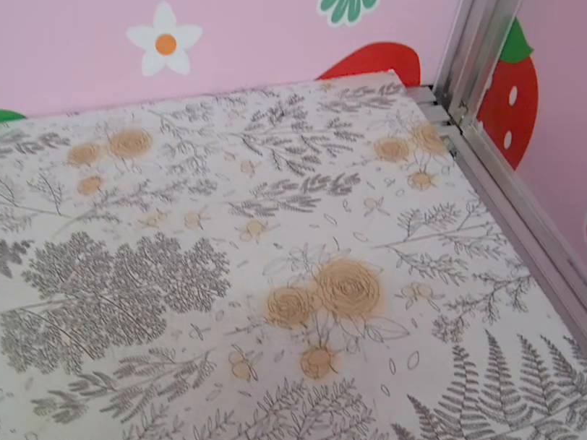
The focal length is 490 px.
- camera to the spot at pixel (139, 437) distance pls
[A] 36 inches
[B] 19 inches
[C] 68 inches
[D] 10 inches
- D
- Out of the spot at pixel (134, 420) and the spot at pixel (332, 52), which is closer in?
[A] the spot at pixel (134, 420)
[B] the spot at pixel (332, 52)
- A
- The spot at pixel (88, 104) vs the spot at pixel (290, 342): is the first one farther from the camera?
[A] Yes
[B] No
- A
